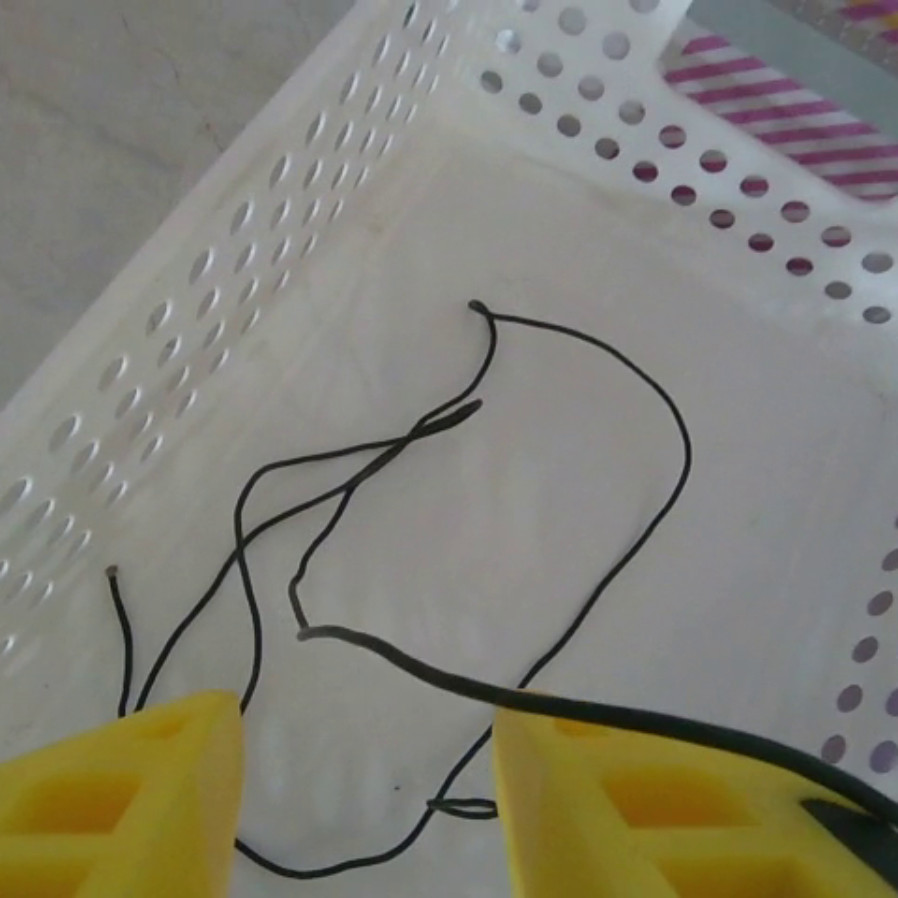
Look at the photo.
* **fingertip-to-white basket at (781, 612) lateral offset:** 12.6 cm right
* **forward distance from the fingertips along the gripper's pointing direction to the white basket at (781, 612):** 10.9 cm
